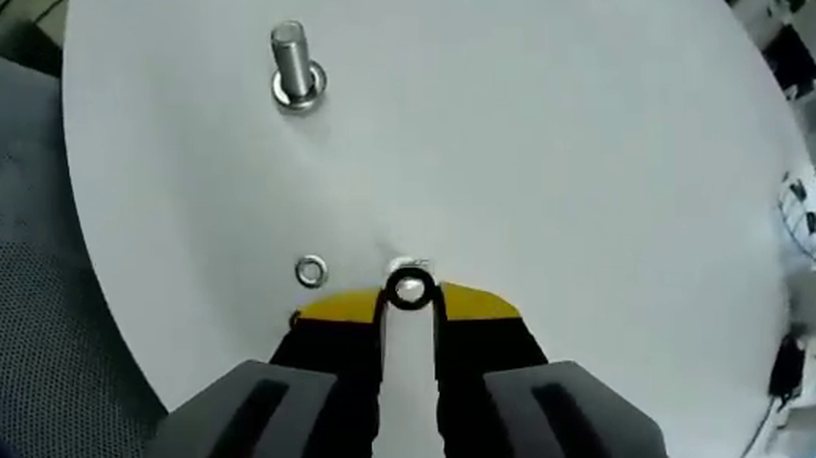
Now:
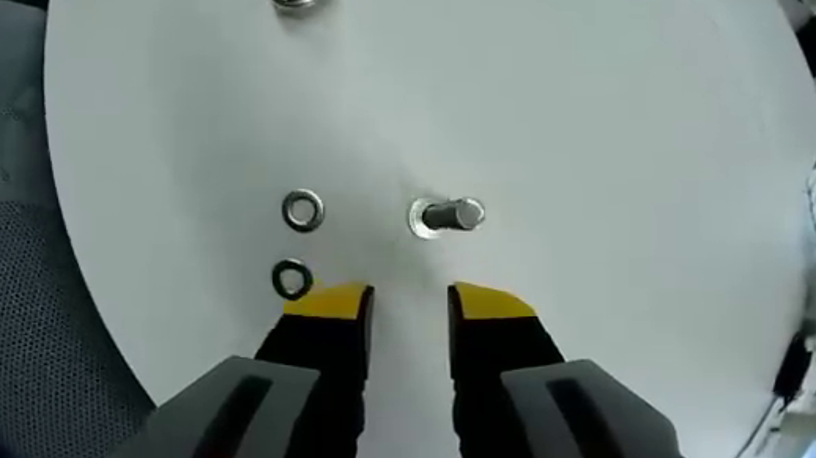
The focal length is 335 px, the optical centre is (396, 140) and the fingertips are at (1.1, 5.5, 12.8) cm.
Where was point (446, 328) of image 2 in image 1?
[431, 330]
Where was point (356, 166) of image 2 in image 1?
[352, 236]
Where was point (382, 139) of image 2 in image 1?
[371, 215]
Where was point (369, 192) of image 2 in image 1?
[363, 256]
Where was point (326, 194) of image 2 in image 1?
[329, 258]
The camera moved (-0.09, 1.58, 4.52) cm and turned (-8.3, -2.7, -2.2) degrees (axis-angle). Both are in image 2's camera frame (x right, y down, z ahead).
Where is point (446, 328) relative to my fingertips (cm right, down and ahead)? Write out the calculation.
Same point in image 1: (431, 330)
Lens distortion: too large to triangulate
Depth by eye ~ 13.4 cm
Right of the camera ~ 2.3 cm
Down from the camera ~ 8.6 cm
Offset = (right, down, depth) - fingertips = (2.3, 8.6, 13.4) - (1.1, 5.5, 12.8) = (1.2, 3.1, 0.6) cm
If I closed now, would that point be between the fingertips? no
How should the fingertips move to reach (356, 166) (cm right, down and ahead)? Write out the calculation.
Same point in image 1: (352, 236)
Lens distortion: too large to triangulate
Depth by eye ~ 14.8 cm
Right of the camera = (x - centre x) * depth / focal length = (356 - 396) * 14.8 / 335 = -1.8 cm
Down from the camera = (y - centre y) * depth / focal length = (166 - 140) * 14.8 / 335 = 1.1 cm
Offset = (right, down, depth) - fingertips = (-1.8, 1.1, 14.8) - (1.1, 5.5, 12.8) = (-2.9, -4.4, 2.0) cm
If I closed now, would that point be between the fingertips? no
